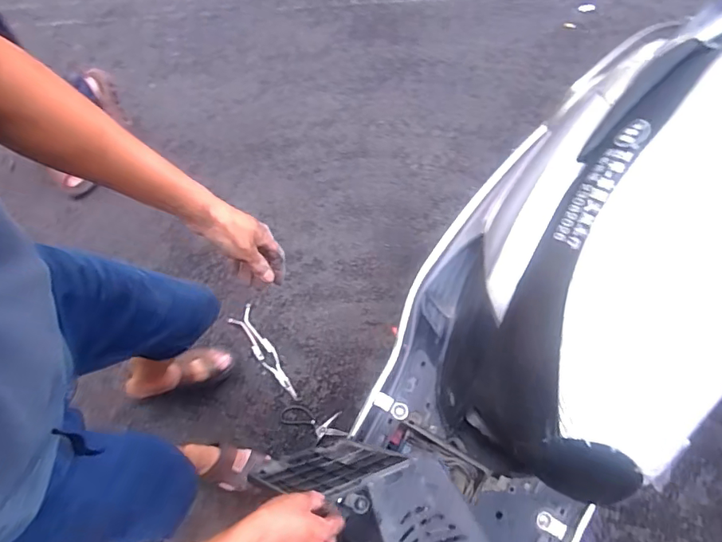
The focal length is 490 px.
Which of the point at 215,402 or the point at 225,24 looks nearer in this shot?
the point at 215,402

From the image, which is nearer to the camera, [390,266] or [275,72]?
[390,266]

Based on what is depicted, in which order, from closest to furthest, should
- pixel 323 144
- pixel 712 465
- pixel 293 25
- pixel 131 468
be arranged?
1. pixel 131 468
2. pixel 712 465
3. pixel 323 144
4. pixel 293 25

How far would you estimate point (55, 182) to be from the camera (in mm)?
1481

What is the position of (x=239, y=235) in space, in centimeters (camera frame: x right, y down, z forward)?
(-14.3, -4.2, 57.4)

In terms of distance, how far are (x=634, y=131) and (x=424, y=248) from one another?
804mm

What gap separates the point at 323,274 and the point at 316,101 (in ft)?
2.04

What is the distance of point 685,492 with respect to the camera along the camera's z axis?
3.851 feet

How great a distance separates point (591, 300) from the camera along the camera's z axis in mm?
672

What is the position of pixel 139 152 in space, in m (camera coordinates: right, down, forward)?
(-0.225, -0.120, 0.496)

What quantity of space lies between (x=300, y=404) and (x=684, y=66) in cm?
106.5

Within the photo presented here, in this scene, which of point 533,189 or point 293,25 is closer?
point 533,189

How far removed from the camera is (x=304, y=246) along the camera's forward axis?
1.45 meters

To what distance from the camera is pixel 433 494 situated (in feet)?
2.46

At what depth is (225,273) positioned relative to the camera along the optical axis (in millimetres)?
1425

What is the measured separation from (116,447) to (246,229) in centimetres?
38.7

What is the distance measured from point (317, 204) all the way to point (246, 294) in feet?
1.16

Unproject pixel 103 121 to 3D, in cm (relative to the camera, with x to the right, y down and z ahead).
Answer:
(-24.8, -14.4, 46.8)

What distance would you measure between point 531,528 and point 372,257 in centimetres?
79.4

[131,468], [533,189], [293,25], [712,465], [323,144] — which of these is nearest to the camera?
[131,468]

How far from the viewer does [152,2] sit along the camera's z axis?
6.173 feet

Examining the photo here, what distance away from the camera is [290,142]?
1576 mm

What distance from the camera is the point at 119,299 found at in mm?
690
